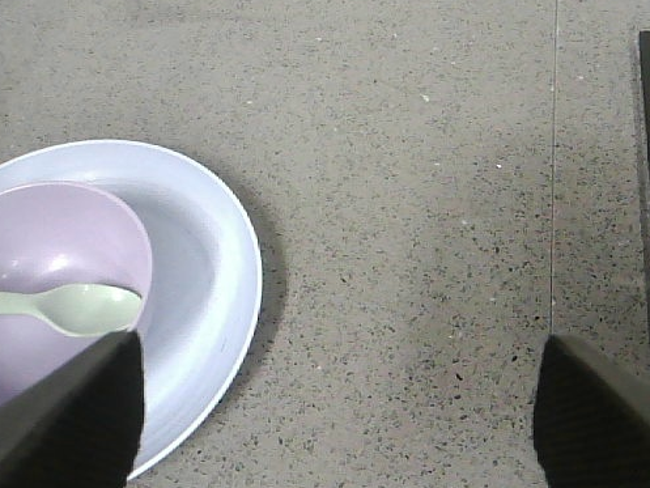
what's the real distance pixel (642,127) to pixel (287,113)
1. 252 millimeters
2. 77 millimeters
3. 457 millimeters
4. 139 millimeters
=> 1
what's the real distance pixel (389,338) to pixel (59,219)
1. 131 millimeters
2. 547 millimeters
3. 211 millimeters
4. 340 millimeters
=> 3
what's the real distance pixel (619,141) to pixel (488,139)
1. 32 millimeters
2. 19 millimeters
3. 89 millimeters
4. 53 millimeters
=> 3
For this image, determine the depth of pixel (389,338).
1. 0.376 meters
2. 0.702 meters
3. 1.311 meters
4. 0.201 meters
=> 1
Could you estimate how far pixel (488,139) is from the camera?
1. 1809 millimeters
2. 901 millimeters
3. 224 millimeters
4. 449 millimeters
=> 4
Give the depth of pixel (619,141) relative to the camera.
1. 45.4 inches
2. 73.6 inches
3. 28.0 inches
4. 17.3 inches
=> 4
